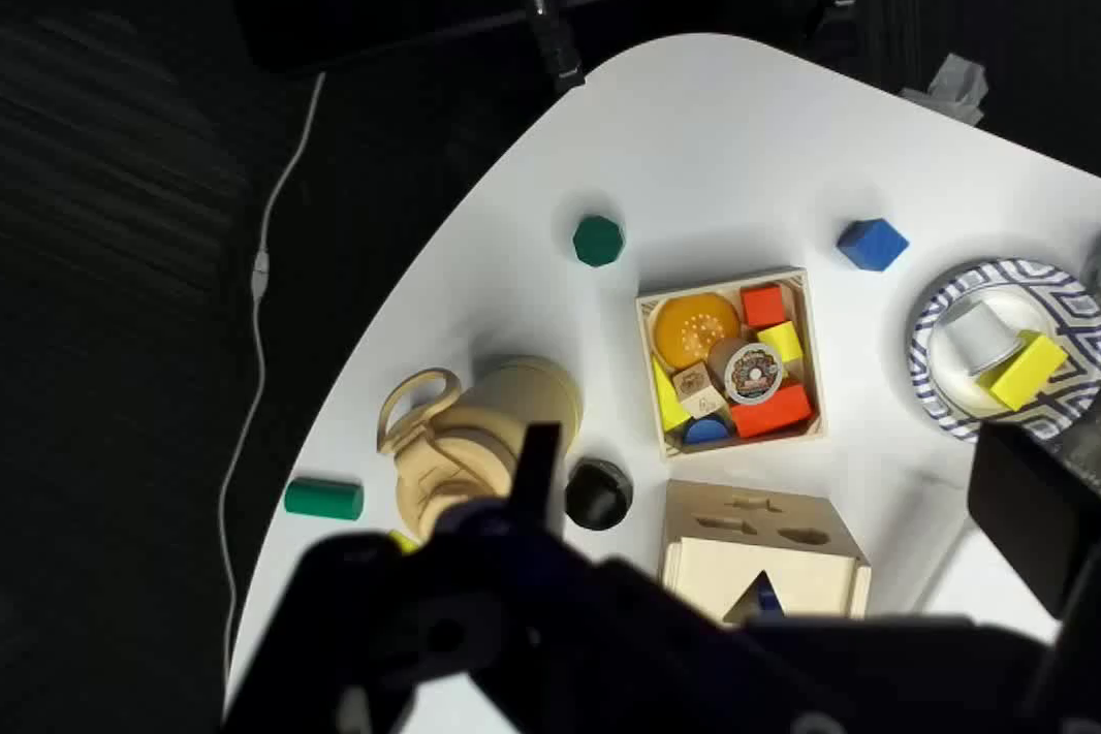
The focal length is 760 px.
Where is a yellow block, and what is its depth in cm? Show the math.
Position in the image: (1025, 374)
Edges: (999, 402), (1053, 339)
Size in the image = √((1053 - 999)² + (402 - 339)²) = 83 px
Actual size ≈ 6.2 cm
Depth = focal length × actual size / size in the image = 760 × 6.2 / 83 = 56.8 cm
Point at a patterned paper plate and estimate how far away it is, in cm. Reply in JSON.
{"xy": [1083, 331], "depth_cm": 57.9}
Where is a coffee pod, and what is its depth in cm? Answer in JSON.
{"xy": [754, 374], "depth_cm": 56.2}
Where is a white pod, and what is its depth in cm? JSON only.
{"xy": [981, 339], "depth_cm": 58.5}
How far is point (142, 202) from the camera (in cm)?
137.3
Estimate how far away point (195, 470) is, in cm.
145.1
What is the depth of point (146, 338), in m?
1.412
